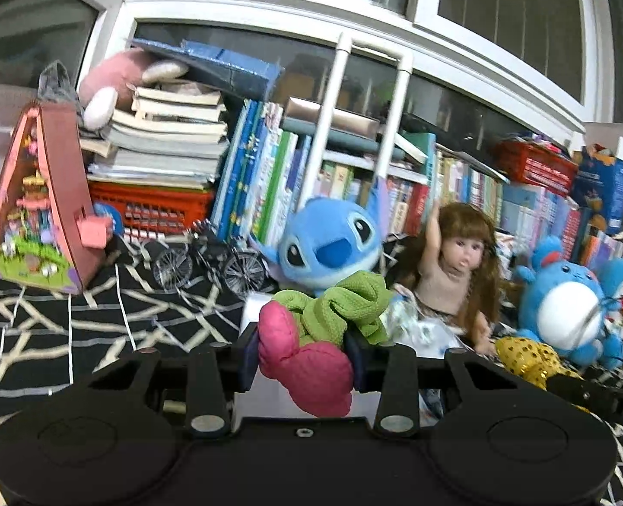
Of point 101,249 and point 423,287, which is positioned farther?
point 423,287

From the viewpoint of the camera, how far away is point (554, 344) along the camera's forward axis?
470 millimetres

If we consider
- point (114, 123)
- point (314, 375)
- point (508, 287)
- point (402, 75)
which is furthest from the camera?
point (508, 287)

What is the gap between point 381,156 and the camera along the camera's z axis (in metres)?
0.512

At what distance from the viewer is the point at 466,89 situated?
0.676 m

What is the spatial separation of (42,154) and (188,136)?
0.718 feet

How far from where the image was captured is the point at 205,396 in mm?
67

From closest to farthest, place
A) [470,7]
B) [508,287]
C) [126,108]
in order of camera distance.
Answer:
[126,108], [508,287], [470,7]

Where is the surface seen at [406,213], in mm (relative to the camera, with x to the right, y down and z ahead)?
(178, -73, 584)

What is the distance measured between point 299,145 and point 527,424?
523mm

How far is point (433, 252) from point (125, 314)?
45.8 cm

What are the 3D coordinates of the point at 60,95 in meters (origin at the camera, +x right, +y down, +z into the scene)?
(-0.469, -0.298, 0.412)

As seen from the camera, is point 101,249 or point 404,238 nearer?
point 101,249

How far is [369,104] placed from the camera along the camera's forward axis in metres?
0.776

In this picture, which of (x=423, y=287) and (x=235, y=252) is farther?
(x=423, y=287)

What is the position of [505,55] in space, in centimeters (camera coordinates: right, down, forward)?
(51.2, -51.8, 61.2)

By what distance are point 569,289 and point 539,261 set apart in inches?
3.64

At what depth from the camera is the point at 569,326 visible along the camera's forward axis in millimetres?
447

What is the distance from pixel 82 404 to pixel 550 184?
0.884m

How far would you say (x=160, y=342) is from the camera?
1.042ft

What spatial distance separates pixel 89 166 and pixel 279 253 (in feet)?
1.095

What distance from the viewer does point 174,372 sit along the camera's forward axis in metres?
0.083

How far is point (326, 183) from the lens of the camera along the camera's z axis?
0.549 metres
